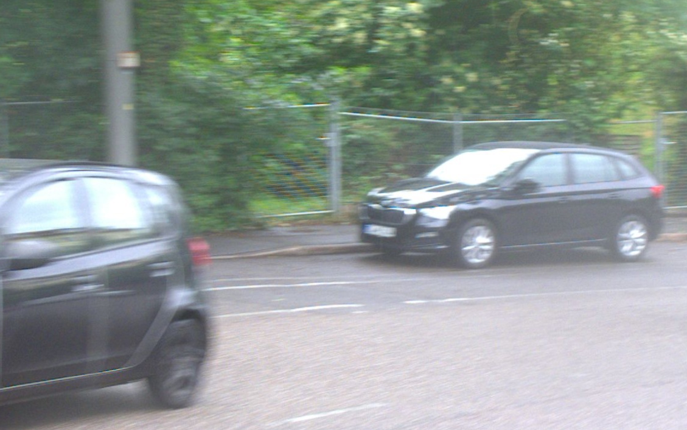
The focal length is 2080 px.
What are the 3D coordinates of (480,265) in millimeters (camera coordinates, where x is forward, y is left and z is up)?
(25130, -1641, -604)

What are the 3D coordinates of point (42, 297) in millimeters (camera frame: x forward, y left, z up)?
(11601, 1682, -456)

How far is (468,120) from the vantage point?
31911 mm

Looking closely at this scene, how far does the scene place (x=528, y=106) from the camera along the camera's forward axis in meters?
32.2

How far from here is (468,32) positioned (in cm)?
3241

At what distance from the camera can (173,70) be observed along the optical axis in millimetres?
26803

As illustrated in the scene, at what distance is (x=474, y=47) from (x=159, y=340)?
875 inches

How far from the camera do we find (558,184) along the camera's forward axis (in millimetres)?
25733

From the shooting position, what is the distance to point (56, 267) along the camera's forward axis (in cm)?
1178

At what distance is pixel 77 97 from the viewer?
88.6ft

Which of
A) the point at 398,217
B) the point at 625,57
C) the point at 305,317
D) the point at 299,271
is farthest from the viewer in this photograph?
the point at 625,57

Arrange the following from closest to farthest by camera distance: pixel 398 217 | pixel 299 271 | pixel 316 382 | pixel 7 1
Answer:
pixel 316 382 < pixel 299 271 < pixel 398 217 < pixel 7 1

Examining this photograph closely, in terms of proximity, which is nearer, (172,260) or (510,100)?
(172,260)

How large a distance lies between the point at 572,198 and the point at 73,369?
14.8 metres

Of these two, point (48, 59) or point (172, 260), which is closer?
point (172, 260)

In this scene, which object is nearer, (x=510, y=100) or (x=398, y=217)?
(x=398, y=217)

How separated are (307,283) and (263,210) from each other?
5063 mm

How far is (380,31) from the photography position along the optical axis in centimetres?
3231

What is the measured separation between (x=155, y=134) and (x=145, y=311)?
14.4 meters

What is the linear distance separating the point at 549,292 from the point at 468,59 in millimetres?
10206

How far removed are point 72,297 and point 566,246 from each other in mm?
15970

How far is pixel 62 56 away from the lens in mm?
26729

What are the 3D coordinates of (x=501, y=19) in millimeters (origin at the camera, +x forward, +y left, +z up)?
(34024, -2565, 3147)
